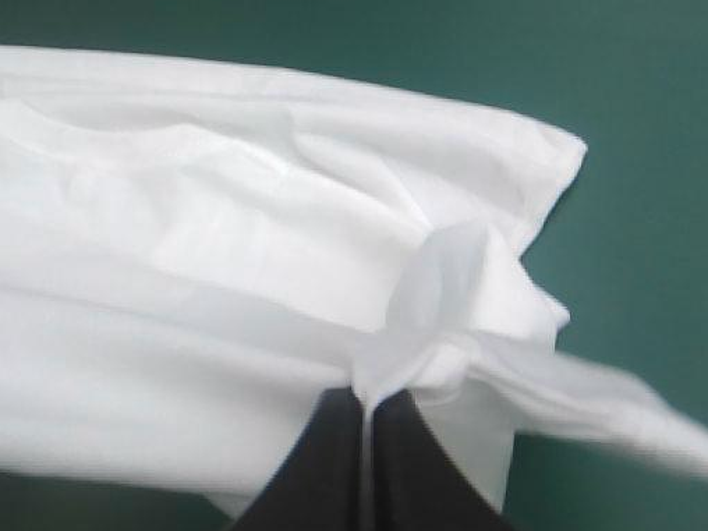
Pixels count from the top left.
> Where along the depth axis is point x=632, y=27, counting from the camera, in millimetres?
353 mm, roughly.
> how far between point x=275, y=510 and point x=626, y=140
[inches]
I get 12.1 in.
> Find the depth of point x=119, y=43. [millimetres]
Depth: 433 mm.
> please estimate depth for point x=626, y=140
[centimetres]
Roughly 33.8 cm from the viewpoint.
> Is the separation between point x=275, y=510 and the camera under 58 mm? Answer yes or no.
No
